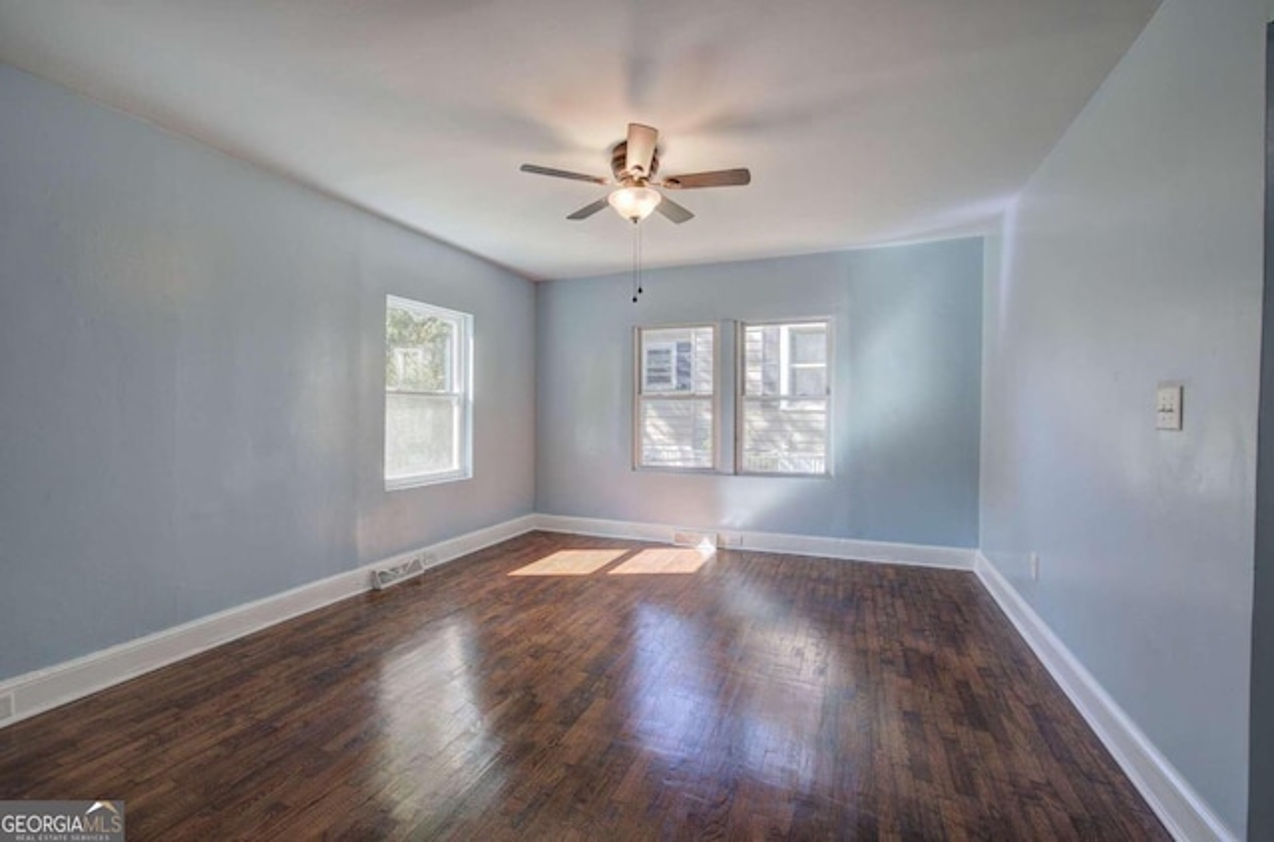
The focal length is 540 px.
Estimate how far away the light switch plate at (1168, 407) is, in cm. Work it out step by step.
Opposite edges: (1170, 383), (1169, 431)
Real size ≈ 14.9 cm
Size in the image = √((1170 − 1169)² + (431 − 383)²) = 48 px
Depth = focal length × real size / size in the image = 540 × 14.9 / 48 = 167.6 cm
